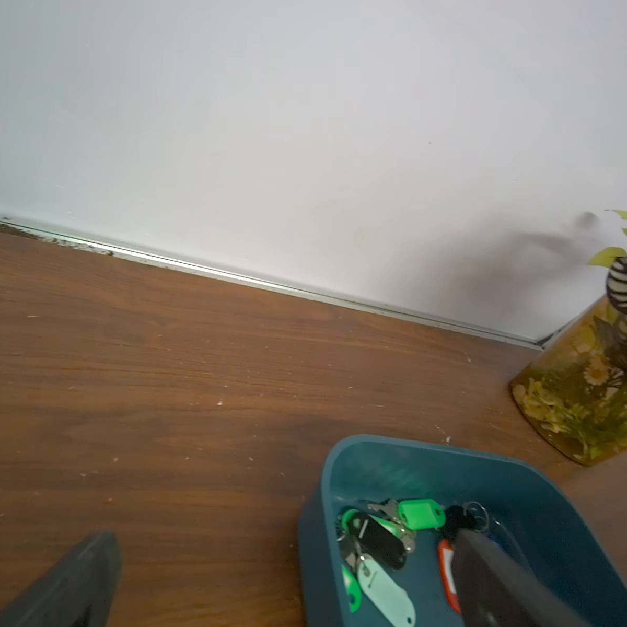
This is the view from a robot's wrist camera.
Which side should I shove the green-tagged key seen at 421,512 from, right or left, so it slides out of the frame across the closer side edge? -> left
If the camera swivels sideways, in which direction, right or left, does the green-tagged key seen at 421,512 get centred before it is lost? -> right
